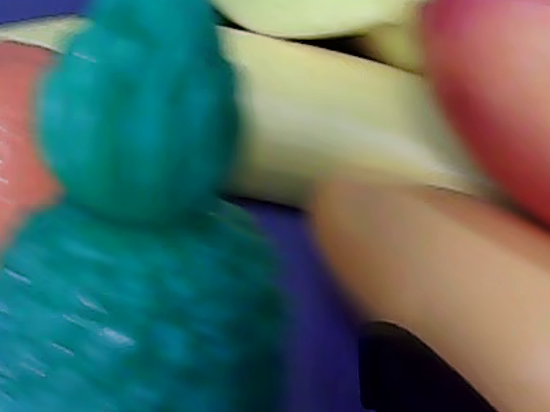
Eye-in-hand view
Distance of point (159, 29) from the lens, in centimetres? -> 9.4 centimetres
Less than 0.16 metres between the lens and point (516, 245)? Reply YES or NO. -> YES
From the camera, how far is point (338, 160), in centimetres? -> 17.2 centimetres
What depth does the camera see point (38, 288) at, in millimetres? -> 99 millimetres
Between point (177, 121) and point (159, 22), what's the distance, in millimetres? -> 11 millimetres
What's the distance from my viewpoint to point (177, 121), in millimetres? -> 94 millimetres
